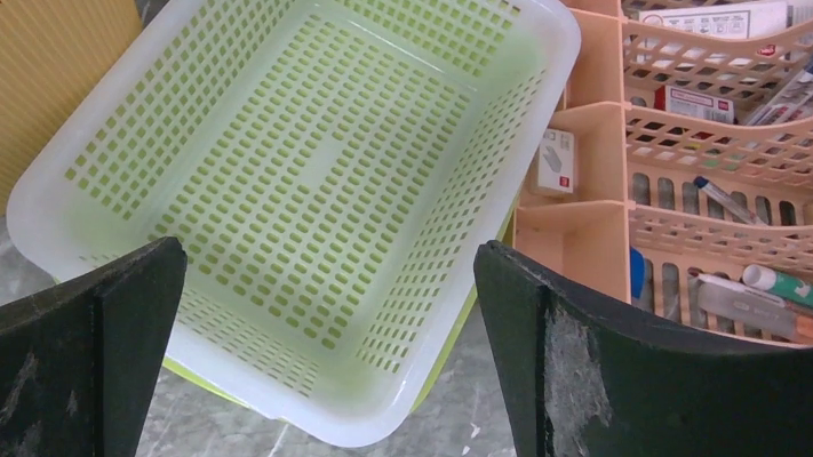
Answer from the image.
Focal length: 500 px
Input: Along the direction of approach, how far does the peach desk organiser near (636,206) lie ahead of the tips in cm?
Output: About 13.5 cm.
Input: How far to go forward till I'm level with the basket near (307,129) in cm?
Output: About 23.4 cm.
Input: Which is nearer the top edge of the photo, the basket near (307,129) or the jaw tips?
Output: The basket near (307,129).
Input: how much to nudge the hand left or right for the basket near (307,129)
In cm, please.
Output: Left by 3.0 cm.
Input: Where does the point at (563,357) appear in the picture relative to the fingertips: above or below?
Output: Below.
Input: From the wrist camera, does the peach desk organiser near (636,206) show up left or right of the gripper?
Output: Right.
